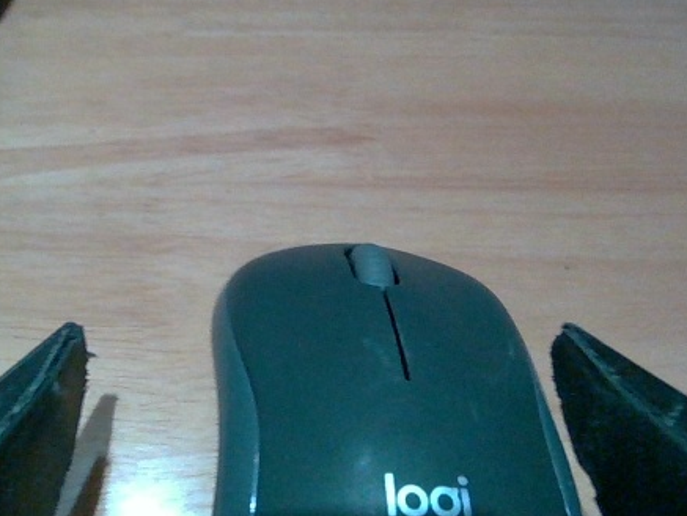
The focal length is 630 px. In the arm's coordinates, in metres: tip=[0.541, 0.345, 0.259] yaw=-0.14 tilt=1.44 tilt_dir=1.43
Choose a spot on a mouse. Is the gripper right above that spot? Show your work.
Mouse: pixel (389, 439)
Spot straight below the gripper: (311, 359)
Error right in the image ~ 0.010 m
Error up in the image ~ -0.015 m
Image right, in the arm's axes = (cos(yaw), sin(yaw)) = (cos(-0.14), sin(-0.14)) = (0.990, -0.140)
Image up, in the arm's axes = (-sin(yaw), cos(yaw)) = (0.140, 0.990)
Move = error right * image right + error up * image up = 0.010 * (0.990, -0.140) + (-0.015) * (0.140, 0.990) = (0.008, -0.016) m
Target = tip + move = (0.541, 0.345) + (0.008, -0.016) = (0.549, 0.329) m
Length of the move = sqrt(0.008**2 + (-0.016)**2) = 0.018 m
Lined up (within 0.02 m)? 0.018 < 0.02, so yes
